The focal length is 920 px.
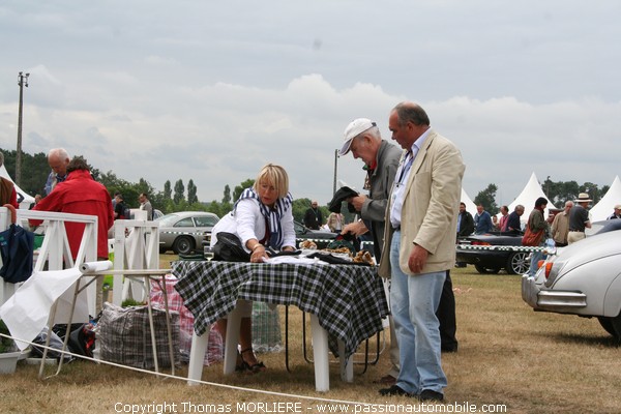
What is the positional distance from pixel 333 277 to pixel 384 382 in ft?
3.79

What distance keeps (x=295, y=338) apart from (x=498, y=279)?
11.2 m

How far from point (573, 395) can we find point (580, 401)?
18 cm

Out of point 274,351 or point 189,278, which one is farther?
point 274,351

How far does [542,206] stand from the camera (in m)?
19.7

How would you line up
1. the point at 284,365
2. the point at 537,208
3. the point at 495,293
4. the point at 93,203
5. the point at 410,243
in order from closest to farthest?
1. the point at 410,243
2. the point at 284,365
3. the point at 93,203
4. the point at 495,293
5. the point at 537,208

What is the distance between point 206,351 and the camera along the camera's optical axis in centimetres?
686

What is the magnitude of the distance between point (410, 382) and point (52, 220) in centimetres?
356

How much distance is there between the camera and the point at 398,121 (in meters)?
5.89

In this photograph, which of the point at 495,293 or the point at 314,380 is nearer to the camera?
the point at 314,380

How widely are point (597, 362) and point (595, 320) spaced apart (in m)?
3.72

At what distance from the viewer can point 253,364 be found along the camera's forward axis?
708 centimetres

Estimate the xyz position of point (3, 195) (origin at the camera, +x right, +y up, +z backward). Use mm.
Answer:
(-2648, 103, -7934)

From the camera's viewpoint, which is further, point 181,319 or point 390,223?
point 181,319

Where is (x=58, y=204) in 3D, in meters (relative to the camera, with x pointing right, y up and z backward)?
(-2.50, 0.03, -9.11)

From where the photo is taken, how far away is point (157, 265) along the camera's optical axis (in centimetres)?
1013

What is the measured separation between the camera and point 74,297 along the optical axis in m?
6.91

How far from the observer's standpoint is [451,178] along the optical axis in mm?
5664

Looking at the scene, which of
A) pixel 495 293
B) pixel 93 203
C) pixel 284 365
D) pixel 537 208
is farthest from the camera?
pixel 537 208

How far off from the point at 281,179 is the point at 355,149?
581 millimetres

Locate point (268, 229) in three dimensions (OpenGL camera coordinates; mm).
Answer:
(-310, -165, -6805)

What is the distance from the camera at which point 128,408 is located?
17.8 feet

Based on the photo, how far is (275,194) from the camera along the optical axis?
6637mm
